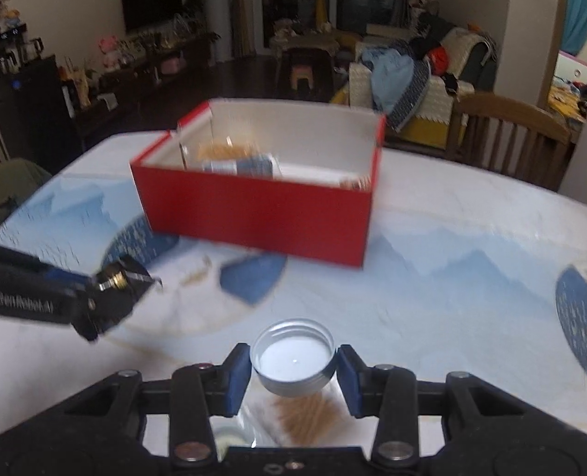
(1) In this picture, how far from the camera is the spot at x=426, y=31?
Solution: 98.4 inches.
(2) Find the depth of the spot at x=47, y=257.
Solution: 15.9 inches.
(3) If you measured from the camera, would the spot at x=257, y=34 or the spot at x=260, y=231 be closer?
Solution: The spot at x=260, y=231.
(4) Checking: how far is the spot at x=333, y=137 from my camera right now?
Solution: 19.5 inches.
(5) The spot at x=533, y=339 — depth?
Solution: 11.7 inches.
(6) Tell me how far it is between the spot at x=199, y=387 and the spot at x=257, y=34.
Solution: 202.0 inches.
(7) From the spot at x=426, y=31, how far is the spot at x=533, y=339?
Solution: 121.7 inches.
(8) Looking at this photo, what's the depth of the spot at x=199, y=387?
Solution: 3.2 inches.
